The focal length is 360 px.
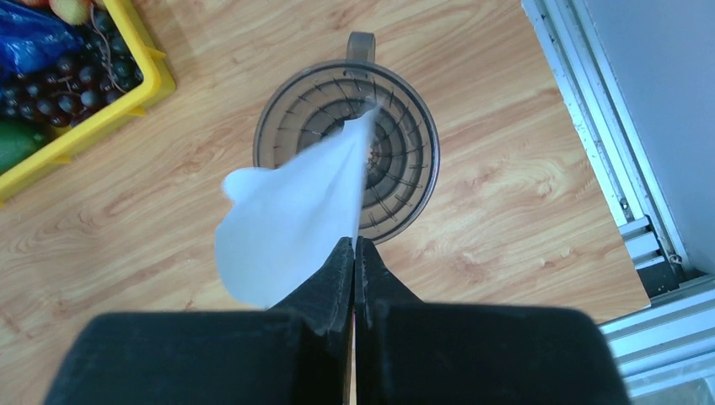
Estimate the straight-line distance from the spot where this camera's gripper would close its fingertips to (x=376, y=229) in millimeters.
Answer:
66

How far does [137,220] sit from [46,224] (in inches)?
5.41

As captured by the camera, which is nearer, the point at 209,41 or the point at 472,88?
the point at 472,88

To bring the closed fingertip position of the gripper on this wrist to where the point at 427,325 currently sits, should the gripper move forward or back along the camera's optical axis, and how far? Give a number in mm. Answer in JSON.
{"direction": "back", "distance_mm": 116}

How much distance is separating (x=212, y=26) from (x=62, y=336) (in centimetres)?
47.5

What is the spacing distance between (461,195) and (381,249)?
10.9 cm

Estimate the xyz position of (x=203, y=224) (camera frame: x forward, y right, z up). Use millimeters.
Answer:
(451, -188, -30)

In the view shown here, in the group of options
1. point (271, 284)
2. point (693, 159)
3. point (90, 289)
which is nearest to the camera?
point (271, 284)

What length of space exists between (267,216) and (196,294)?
1.192 ft

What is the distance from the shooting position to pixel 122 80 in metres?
0.39

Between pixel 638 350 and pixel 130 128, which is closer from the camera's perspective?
pixel 638 350

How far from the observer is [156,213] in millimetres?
458

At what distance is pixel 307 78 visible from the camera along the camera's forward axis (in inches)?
7.90

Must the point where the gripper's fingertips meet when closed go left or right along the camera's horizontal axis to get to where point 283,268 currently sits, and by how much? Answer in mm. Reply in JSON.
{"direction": "left", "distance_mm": 26}

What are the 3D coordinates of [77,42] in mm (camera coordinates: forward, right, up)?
(388, -300, 171)

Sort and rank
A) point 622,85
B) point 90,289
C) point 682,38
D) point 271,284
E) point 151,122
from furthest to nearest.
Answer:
point 90,289, point 151,122, point 622,85, point 682,38, point 271,284

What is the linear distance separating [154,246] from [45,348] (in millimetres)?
245

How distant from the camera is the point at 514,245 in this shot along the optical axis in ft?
1.31

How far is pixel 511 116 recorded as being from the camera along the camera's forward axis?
0.38 m

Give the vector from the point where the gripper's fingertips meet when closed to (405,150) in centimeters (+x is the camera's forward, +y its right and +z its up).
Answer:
(6.6, 3.7, 4.8)

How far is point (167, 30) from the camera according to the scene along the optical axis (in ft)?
1.38

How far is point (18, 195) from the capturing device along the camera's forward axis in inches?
19.03

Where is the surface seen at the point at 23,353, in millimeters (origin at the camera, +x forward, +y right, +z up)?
(522, -481, -223)

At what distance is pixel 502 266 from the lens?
40.5cm

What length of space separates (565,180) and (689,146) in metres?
0.11

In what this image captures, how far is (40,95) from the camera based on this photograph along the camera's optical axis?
1.325ft
